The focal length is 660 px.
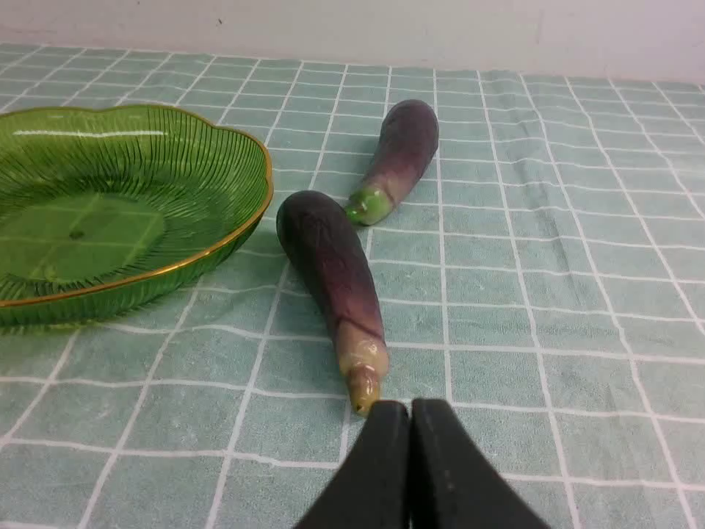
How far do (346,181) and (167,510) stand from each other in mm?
297

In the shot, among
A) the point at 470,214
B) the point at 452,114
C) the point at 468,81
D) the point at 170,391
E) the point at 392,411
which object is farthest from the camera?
the point at 468,81

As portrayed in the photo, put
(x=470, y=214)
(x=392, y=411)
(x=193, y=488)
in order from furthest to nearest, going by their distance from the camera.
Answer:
(x=470, y=214)
(x=193, y=488)
(x=392, y=411)

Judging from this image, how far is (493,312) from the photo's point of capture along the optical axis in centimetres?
37.2

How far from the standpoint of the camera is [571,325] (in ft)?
1.191

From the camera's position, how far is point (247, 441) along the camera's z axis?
0.292 metres

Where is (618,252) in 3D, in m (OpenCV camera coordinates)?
(0.174, -0.008, 0.427)

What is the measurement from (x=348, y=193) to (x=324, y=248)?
0.138 m

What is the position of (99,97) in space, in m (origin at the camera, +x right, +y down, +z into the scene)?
(-0.232, -0.154, 0.634)

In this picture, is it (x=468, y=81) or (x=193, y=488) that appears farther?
(x=468, y=81)

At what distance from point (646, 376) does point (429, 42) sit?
0.493 metres

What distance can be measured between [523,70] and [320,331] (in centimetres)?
49.3

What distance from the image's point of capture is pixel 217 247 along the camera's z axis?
0.357m

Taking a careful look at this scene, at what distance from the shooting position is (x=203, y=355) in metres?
0.333

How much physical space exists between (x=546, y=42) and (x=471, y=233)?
36.0 centimetres

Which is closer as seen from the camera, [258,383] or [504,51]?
[258,383]

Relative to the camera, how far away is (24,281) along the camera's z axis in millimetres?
390

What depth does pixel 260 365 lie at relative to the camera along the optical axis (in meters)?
0.332

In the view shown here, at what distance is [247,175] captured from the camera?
1.517 ft

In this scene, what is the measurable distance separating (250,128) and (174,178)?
0.378 feet

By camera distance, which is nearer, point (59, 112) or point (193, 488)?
point (193, 488)

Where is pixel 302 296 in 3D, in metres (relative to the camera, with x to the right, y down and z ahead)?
(-0.029, 0.018, 0.380)

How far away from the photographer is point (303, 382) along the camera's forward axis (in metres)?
0.322
